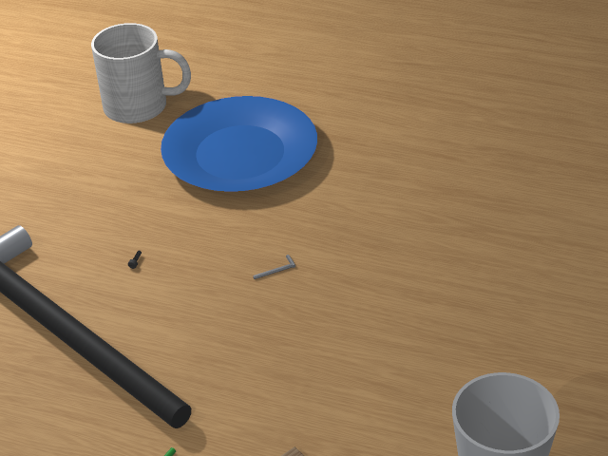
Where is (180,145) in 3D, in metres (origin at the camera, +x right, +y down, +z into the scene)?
(-0.142, -0.095, 1.516)

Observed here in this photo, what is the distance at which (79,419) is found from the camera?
48.22 inches

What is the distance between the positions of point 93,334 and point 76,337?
17 millimetres

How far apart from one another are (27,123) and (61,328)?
0.39 m

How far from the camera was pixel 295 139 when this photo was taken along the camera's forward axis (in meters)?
1.52

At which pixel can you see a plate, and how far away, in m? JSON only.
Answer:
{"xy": [238, 143], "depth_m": 1.525}

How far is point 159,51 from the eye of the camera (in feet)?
5.07

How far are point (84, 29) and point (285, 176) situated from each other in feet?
1.45

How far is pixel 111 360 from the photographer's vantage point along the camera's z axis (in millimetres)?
1245

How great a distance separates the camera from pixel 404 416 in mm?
1207

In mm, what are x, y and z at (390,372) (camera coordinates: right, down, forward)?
(82, 137, 1249)

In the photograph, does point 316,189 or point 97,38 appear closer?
point 316,189

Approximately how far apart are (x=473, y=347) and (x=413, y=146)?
322 millimetres

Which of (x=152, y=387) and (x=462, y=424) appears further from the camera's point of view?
(x=152, y=387)

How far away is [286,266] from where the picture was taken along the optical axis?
4.473 feet

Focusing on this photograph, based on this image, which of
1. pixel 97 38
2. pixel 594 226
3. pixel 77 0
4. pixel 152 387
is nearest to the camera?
pixel 152 387

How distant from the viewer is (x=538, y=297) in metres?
1.31

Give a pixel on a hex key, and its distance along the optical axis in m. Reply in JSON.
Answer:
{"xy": [276, 270], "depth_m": 1.361}

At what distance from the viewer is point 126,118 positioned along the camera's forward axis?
1.57 metres
